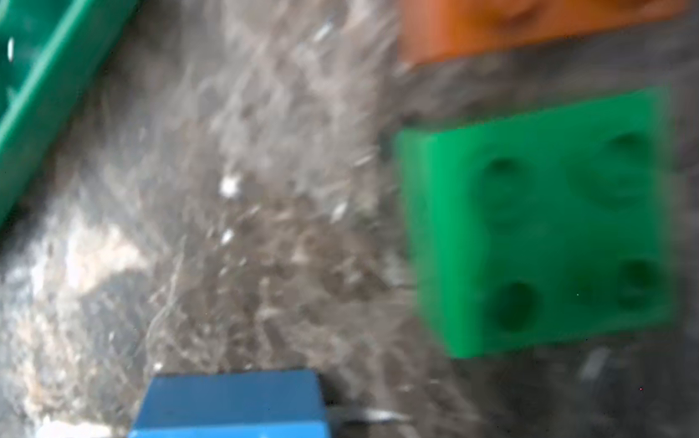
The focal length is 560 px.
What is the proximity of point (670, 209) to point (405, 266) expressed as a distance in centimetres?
4.6

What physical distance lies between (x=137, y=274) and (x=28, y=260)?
20 mm

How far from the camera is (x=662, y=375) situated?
0.116m

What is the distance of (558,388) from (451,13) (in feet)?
0.224

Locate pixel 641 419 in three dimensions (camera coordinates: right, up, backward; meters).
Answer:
(0.052, -0.035, -0.117)

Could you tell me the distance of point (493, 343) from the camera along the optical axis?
89 millimetres

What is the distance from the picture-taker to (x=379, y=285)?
10.5cm

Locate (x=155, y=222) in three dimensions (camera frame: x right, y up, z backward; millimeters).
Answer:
(-35, -1, -97)

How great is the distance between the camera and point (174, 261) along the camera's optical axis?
0.098 meters

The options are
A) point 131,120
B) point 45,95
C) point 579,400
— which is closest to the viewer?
point 45,95

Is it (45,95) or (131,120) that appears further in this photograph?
(131,120)

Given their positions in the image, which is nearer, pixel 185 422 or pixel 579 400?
pixel 185 422

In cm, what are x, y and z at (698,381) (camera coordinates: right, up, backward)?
(6.1, -2.8, -11.7)

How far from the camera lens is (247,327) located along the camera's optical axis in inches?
4.04

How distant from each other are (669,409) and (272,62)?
94 mm

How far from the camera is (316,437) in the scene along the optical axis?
0.088m

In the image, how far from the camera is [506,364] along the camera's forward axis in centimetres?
11.2

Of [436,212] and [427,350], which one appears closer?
[436,212]

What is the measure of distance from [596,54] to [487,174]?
0.033 m

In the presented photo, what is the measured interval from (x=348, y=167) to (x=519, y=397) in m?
0.052

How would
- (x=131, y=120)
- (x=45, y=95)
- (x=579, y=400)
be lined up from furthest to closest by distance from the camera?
1. (x=579, y=400)
2. (x=131, y=120)
3. (x=45, y=95)

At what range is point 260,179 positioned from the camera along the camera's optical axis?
0.323 ft

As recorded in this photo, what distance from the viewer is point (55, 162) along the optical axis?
0.301 ft
